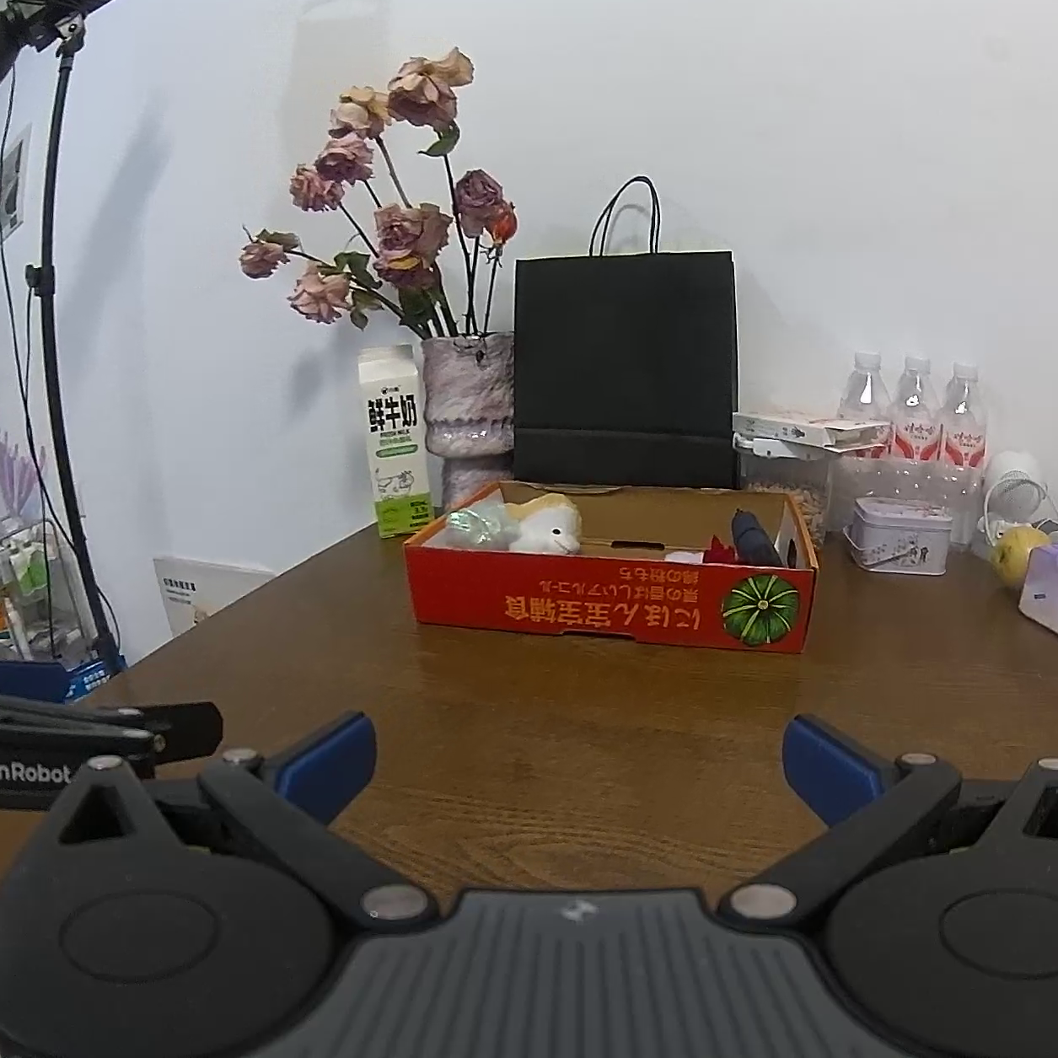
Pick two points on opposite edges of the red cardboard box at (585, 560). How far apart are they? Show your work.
Real size ~ 32.4 cm
Edge pixels: (404, 550), (815, 574)
Size in pixels = sqrt((815 - 404)**2 + (574 - 550)**2) = 412 px
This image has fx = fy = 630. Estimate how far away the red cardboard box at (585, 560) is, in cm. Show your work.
Distance = focal length * real size / size in pixels = 630 * 32.4 / 412 = 49.5 cm
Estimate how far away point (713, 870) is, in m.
0.273
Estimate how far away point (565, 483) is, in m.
0.717
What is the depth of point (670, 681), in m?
0.436
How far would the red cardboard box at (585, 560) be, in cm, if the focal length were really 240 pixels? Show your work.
Distance = focal length * real size / size in pixels = 240 * 32.4 / 412 = 18.9 cm
